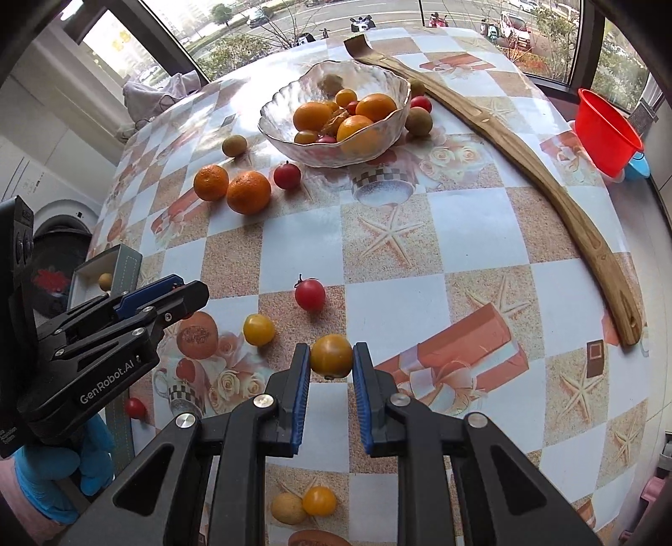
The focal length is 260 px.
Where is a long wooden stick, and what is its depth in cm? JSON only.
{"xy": [477, 120], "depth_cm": 16.5}
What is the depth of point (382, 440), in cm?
6.4
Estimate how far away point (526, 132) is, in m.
0.156
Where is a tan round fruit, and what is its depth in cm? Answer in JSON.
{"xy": [418, 122], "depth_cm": 17.3}
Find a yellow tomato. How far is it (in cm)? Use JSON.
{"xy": [257, 329], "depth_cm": 16.5}
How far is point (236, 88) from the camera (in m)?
0.312
